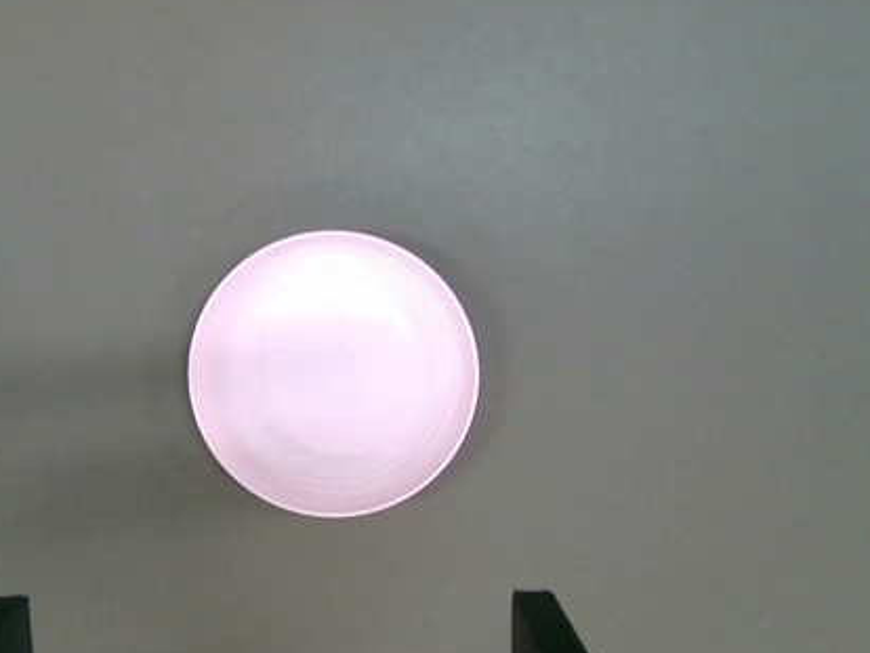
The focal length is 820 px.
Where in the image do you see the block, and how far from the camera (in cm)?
Block not found.
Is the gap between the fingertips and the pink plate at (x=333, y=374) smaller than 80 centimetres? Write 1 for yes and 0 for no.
1
